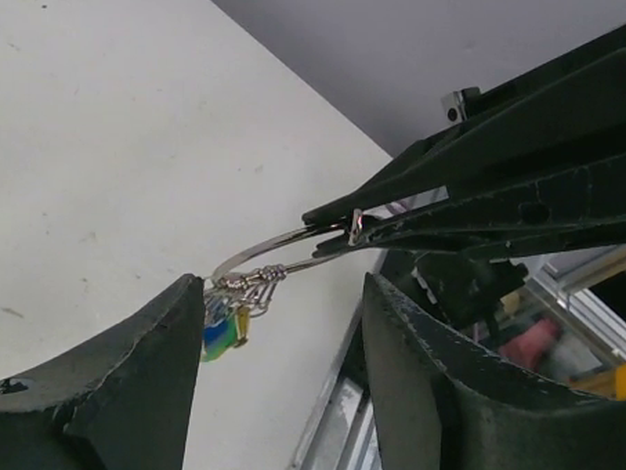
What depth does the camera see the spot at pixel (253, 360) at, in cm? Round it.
46cm.
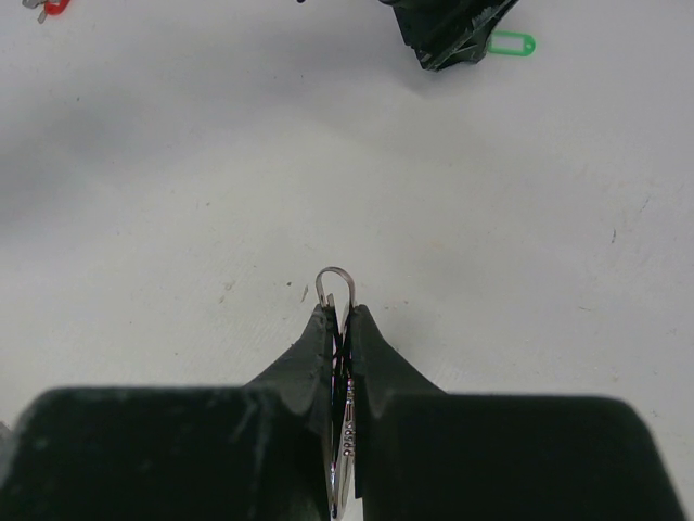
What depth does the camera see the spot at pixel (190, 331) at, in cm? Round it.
36cm.
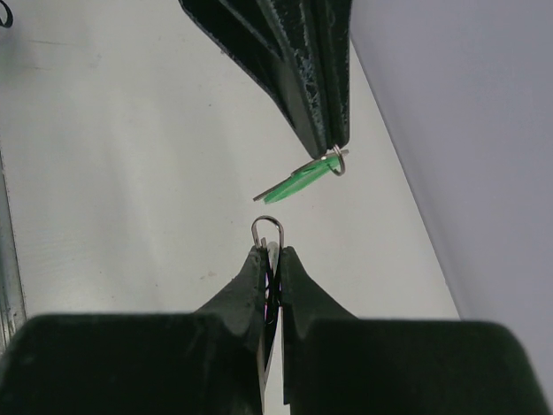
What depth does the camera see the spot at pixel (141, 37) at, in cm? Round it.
52cm.
